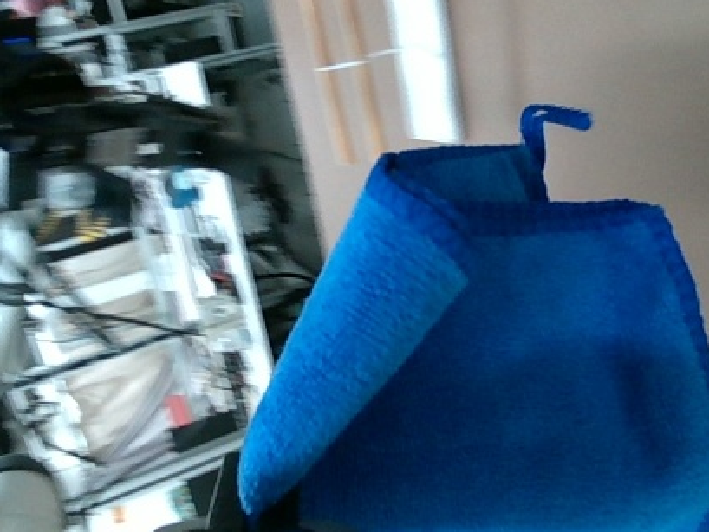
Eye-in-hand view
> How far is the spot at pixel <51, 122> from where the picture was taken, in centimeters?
33.8 centimeters.
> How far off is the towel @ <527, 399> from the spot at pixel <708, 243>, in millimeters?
Close to 446 millimeters.
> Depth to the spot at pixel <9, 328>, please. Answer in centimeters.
Approximately 49.7 centimeters.
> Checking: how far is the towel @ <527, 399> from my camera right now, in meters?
Estimated at 0.167 meters.
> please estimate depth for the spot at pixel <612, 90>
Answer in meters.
About 0.581 meters.
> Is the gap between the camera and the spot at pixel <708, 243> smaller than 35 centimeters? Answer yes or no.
no
